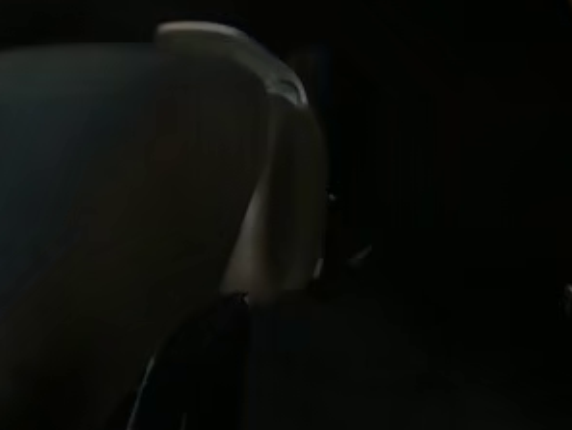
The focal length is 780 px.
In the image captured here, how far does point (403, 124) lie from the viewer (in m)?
0.57

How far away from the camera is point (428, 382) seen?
0.58 metres

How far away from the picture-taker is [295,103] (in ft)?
1.01

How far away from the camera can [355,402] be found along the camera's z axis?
57.7 cm
